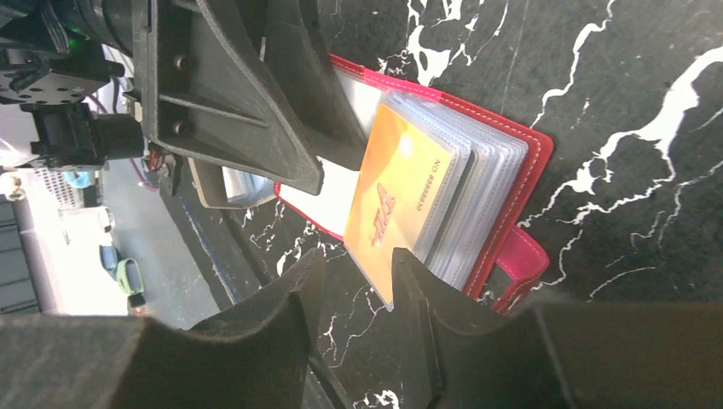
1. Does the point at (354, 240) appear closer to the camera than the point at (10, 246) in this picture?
Yes
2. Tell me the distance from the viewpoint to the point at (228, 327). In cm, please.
7.7 cm
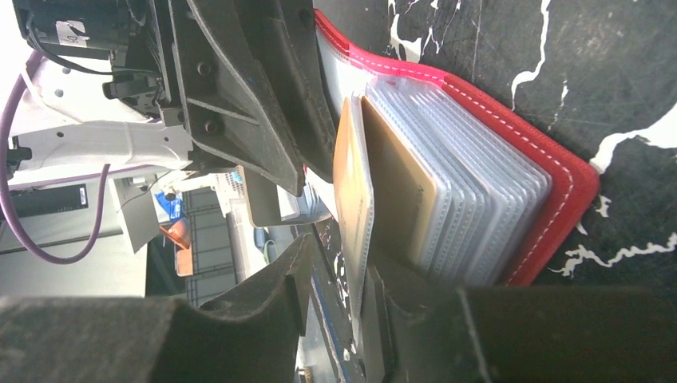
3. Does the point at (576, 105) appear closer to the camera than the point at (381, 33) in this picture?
Yes
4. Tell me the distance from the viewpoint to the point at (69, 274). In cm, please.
292.8 cm
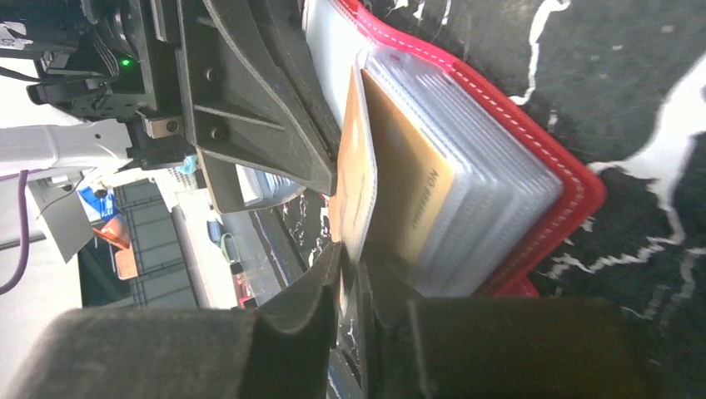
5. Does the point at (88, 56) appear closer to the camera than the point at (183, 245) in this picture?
Yes
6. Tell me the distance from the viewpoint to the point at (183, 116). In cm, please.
18.3 cm
